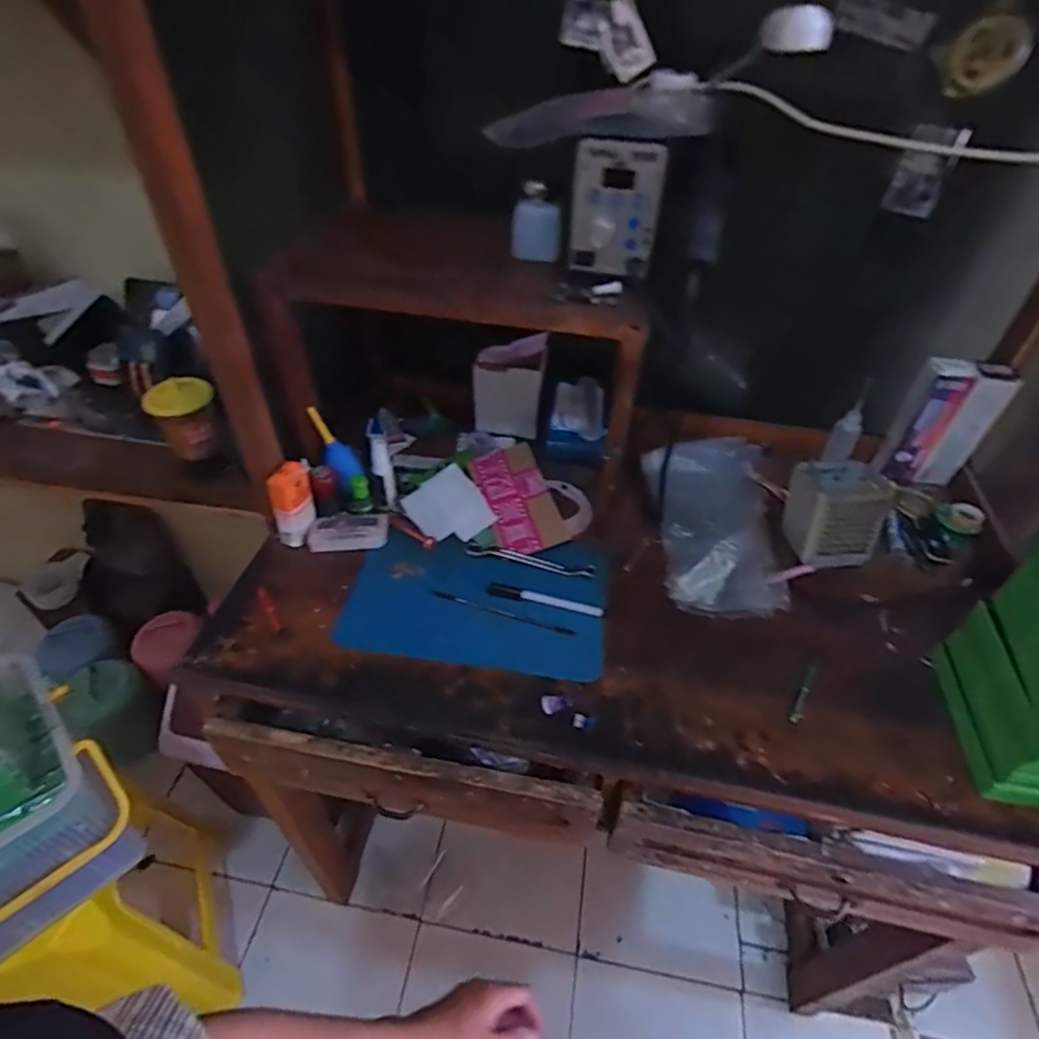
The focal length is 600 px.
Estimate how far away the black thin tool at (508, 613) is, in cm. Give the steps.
Edge pixels: (432, 592), (575, 635)
Actual size across the line of sight ≈ 17.0 cm
Size in the image = √((575 - 432)² + (635 - 592)²) = 149 px
Distance from the camera = focal length × actual size / size in the image = 600 × 17.0 / 149 = 68.5 cm
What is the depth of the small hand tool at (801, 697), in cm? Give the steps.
Edge pixels: (814, 663), (792, 724)
Actual size across the line of sight ≈ 6.8 cm
Size in the image = √((814 - 792)² + (724 - 663)²) = 65 px
Distance from the camera = focal length × actual size / size in the image = 600 × 6.8 / 65 = 62.8 cm
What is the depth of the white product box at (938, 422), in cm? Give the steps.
Edge pixels: (984, 363), (902, 485)
Actual size across the line of sight ≈ 20.2 cm
Size in the image = √((984 - 902)² + (485 - 363)²) = 147 px
Distance from the camera = focal length × actual size / size in the image = 600 × 20.2 / 147 = 82.4 cm
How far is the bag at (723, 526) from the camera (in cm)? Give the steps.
Edge pixels: (697, 439), (732, 616)
Actual size across the line of sight ≈ 23.5 cm
Size in the image = √((732 - 697)² + (616 - 439)²) = 180 px
Distance from the camera = focal length × actual size / size in the image = 600 × 23.5 / 180 = 78.3 cm
